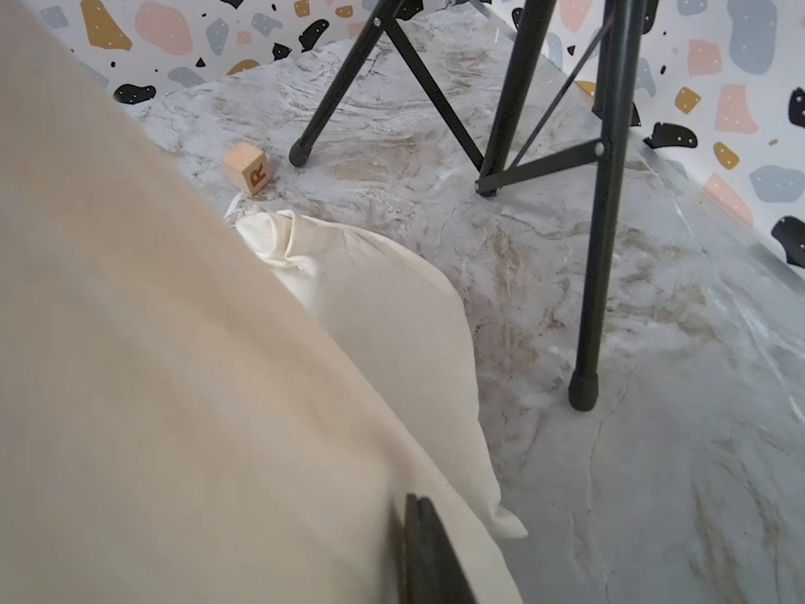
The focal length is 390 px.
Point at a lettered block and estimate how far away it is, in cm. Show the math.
Pixel: (247, 167)
Edge pixels: (232, 183), (264, 151)
Apparent size = √((264 - 232)² + (183 - 151)²) = 45 px
Physical size ≈ 4.2 cm
Depth = focal length · physical size / apparent size = 390 · 4.2 / 45 = 36.4 cm
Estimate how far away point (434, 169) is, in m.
0.384
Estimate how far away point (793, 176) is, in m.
0.322
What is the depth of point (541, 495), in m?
0.246
